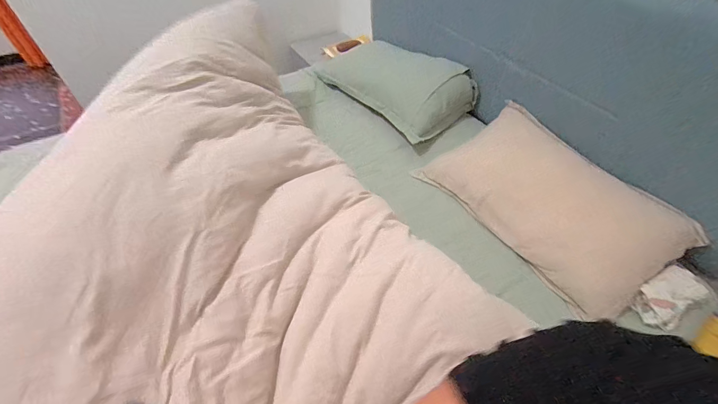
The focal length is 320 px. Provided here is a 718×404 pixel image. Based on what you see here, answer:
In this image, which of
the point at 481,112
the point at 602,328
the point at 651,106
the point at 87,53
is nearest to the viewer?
the point at 602,328

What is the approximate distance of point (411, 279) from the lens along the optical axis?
1.880 ft

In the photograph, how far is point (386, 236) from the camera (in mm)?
650

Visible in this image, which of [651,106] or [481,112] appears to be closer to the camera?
[651,106]

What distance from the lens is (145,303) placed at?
48.9 cm

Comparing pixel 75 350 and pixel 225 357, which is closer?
pixel 75 350

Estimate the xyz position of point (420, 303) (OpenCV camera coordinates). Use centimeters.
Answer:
(10.4, 17.2, 54.7)

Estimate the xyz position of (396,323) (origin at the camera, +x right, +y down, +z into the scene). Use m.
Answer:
(0.064, 0.207, 0.549)

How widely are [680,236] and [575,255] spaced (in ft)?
0.887

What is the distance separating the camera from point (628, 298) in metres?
0.824

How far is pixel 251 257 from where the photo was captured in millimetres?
615

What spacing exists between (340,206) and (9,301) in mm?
541

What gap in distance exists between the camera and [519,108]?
1.126m

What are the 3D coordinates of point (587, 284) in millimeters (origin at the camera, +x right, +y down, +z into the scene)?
(607, 219, 854)

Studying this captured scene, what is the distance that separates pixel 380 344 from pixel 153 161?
508 mm

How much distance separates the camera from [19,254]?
0.457m

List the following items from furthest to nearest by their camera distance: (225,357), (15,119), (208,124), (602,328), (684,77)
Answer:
(15,119) → (684,77) → (208,124) → (225,357) → (602,328)

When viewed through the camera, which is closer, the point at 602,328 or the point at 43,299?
the point at 602,328

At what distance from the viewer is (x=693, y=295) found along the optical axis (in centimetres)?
81.2

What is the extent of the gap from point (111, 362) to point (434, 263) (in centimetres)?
50.3

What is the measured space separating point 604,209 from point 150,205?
3.608 feet

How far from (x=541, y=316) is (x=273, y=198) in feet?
2.557

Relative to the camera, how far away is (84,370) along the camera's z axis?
41.1 centimetres
